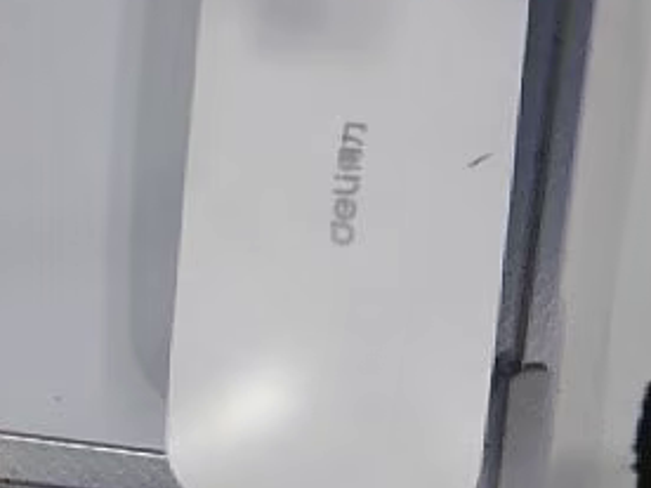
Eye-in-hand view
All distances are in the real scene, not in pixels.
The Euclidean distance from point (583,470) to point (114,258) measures 11 centimeters.
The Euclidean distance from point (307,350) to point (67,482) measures 7 centimeters.
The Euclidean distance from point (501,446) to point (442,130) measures 7 centimeters.
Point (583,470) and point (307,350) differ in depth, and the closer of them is point (307,350).
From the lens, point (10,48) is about 25 centimeters away.
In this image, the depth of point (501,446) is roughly 24 centimeters.
